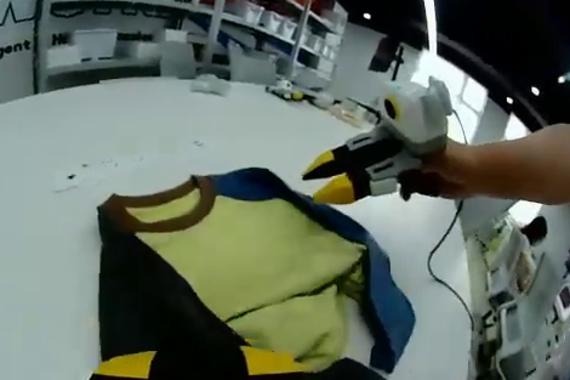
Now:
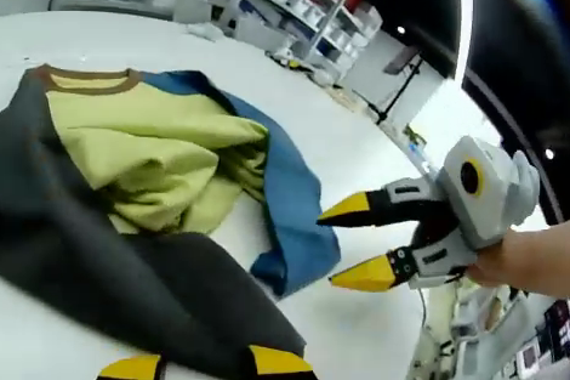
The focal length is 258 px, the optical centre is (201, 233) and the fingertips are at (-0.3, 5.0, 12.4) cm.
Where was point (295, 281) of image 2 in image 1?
[398, 358]
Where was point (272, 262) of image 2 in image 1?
[383, 352]
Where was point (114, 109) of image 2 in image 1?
[223, 249]
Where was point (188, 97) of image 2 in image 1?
[267, 204]
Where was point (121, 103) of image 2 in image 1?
[222, 238]
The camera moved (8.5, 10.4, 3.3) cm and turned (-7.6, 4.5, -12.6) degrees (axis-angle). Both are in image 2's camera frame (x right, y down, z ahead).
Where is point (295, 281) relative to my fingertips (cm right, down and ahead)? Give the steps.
Same point in image 1: (398, 358)
Lens distortion: too large to triangulate
Depth ≈ 17.6 cm
Right of the camera ≈ 6.8 cm
Down from the camera ≈ 3.4 cm
From the fingertips = (right, down, depth) - fingertips = (6.8, 3.4, 17.6) - (-0.3, 5.0, 12.4) = (7.1, -1.6, 5.2) cm
Is that point where the fingertips would close? no
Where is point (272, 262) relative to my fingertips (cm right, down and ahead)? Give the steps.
Same point in image 1: (383, 352)
Lens distortion: too large to triangulate
Depth ≈ 18.1 cm
Right of the camera = (x - centre x) × depth / focal length = (272 - 201) × 18.1 / 258 = 5.0 cm
Down from the camera = (y - centre y) × depth / focal length = (262 - 233) × 18.1 / 258 = 2.0 cm
From the fingertips = (right, down, depth) - fingertips = (5.0, 2.0, 18.1) - (-0.3, 5.0, 12.4) = (5.3, -3.0, 5.7) cm
Is that point where the fingertips would close? no
